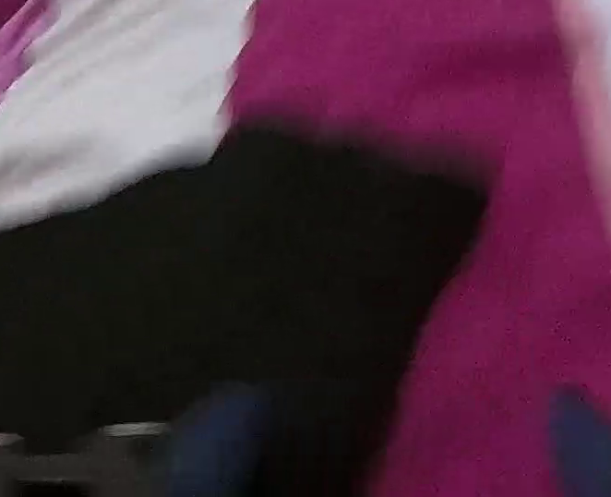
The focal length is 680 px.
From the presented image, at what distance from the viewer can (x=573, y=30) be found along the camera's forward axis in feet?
0.87

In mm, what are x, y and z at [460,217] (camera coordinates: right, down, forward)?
(52, -11, 232)

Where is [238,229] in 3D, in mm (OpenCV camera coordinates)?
(-27, -8, 281)

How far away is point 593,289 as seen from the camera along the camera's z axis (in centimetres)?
18.6

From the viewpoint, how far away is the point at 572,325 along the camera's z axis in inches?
7.17

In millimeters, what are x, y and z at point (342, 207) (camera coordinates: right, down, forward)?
(14, -15, 258)

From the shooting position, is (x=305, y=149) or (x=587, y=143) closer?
(x=587, y=143)

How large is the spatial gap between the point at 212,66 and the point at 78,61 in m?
0.18

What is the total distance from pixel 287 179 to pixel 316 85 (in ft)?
0.23

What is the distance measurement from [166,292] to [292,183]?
6.8cm

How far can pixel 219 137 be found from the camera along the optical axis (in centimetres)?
34.3

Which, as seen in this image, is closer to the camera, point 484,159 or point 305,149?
point 484,159

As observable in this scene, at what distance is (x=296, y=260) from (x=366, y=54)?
125 mm

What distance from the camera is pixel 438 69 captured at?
291 millimetres

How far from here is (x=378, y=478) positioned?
182mm

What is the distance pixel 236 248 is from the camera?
273 millimetres

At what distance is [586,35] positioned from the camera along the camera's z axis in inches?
10.16

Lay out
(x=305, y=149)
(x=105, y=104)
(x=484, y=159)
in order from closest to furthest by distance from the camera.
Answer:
(x=484, y=159) → (x=305, y=149) → (x=105, y=104)

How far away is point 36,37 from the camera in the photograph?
63.2cm

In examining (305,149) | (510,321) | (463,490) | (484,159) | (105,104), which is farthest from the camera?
(105,104)

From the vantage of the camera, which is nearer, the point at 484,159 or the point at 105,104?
the point at 484,159

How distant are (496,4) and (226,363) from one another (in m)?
0.20

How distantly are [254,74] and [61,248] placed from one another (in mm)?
137
